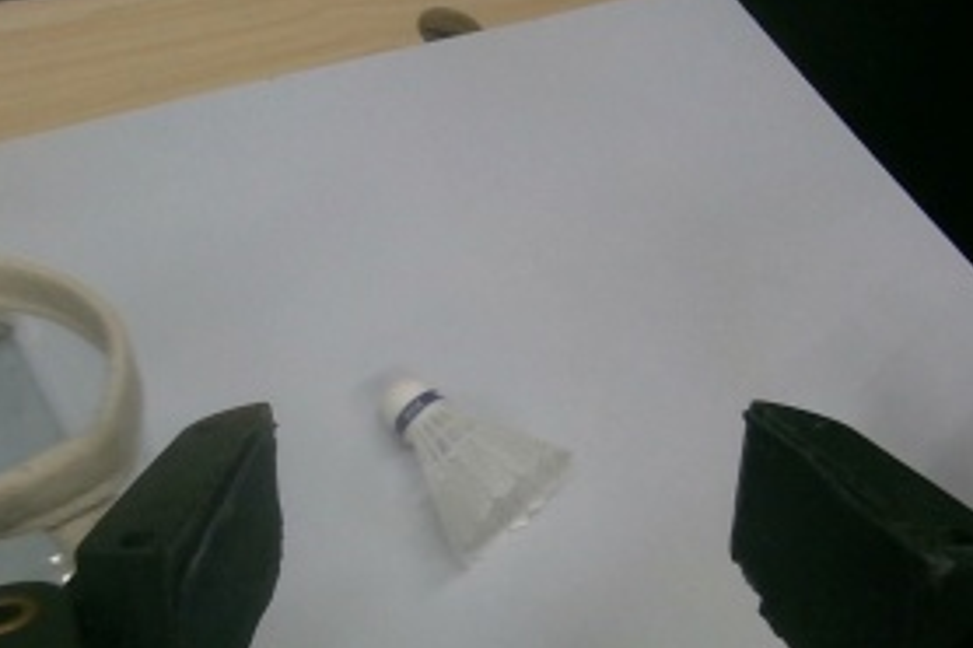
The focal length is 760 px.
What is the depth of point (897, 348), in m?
0.480
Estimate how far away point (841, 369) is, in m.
0.455
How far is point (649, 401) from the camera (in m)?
0.396
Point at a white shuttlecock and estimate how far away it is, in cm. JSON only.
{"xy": [481, 464], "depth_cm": 29.3}
